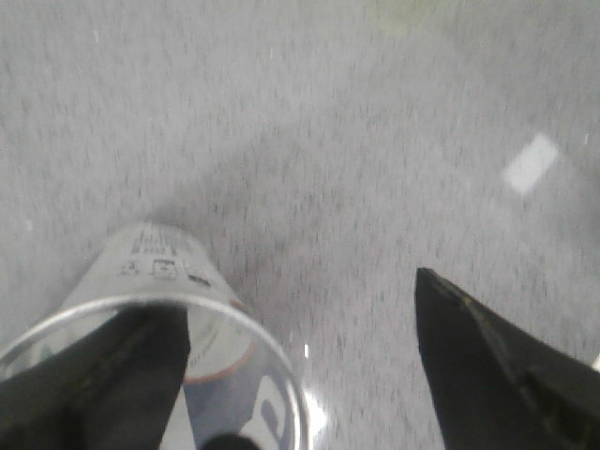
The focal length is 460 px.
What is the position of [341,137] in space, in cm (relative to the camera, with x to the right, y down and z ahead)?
(3.3, -5.5, 37.1)

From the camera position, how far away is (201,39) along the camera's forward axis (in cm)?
37.1

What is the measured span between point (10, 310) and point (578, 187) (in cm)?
44.4

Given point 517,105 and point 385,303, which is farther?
point 517,105

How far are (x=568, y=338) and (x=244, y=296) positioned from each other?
250 mm

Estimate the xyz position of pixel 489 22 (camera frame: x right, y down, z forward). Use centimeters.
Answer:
(18.3, -17.8, 45.2)

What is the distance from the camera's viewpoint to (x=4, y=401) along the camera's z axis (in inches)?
2.71

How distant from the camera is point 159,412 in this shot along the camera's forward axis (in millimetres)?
95

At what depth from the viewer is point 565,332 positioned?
1.174 feet

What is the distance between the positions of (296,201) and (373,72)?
0.142 m

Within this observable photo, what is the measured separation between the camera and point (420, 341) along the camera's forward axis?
0.124 metres

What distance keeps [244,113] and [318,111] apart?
61mm

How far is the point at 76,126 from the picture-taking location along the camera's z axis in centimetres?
32.5

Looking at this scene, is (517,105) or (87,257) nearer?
(87,257)

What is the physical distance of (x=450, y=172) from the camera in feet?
1.260

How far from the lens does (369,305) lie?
1.081 ft

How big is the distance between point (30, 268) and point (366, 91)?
280 mm

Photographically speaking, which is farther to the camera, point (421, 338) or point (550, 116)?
point (550, 116)

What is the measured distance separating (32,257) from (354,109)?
25.7cm

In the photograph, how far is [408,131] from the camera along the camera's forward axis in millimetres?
388

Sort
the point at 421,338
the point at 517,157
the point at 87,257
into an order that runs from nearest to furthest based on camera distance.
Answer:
the point at 421,338
the point at 87,257
the point at 517,157

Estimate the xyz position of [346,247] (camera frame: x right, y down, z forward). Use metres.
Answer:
(0.034, 0.030, 0.340)

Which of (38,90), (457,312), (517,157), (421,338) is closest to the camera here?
(457,312)
